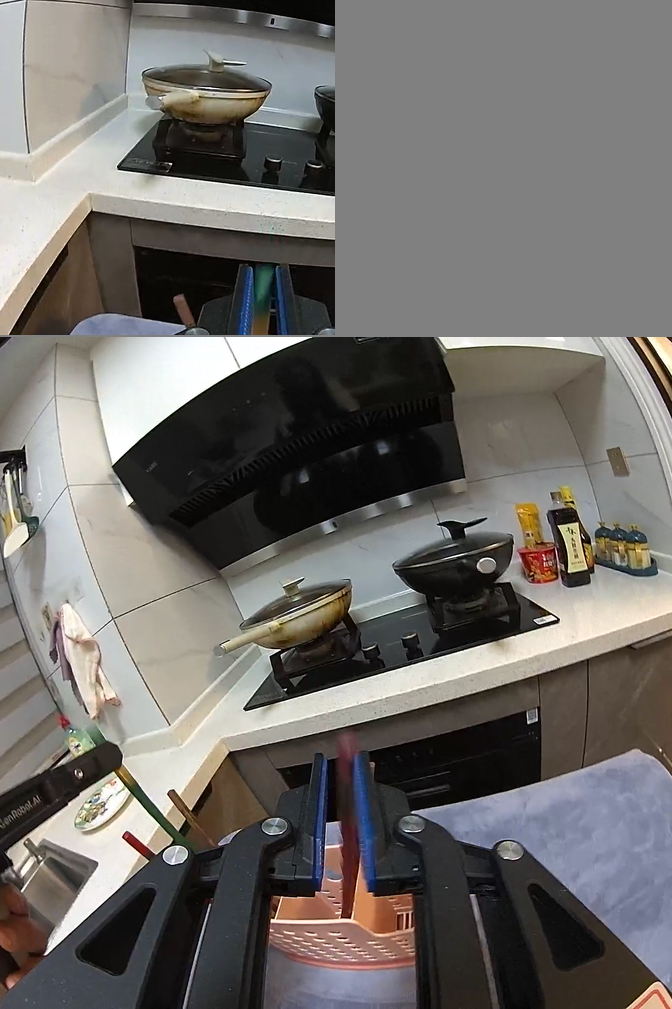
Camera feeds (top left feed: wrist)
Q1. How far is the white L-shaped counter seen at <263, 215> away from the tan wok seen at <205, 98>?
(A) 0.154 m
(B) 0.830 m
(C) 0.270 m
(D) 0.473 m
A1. C

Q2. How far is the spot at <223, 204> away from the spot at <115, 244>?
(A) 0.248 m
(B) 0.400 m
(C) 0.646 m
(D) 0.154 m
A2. A

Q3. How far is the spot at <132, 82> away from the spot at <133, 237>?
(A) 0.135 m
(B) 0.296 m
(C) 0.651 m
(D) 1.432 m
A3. C

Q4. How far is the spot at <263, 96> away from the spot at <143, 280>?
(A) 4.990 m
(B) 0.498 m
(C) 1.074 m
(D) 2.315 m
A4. B

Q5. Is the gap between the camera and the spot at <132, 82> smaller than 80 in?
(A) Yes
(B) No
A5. A

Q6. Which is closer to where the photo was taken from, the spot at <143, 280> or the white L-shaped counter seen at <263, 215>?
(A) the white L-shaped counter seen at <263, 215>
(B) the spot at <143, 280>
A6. A

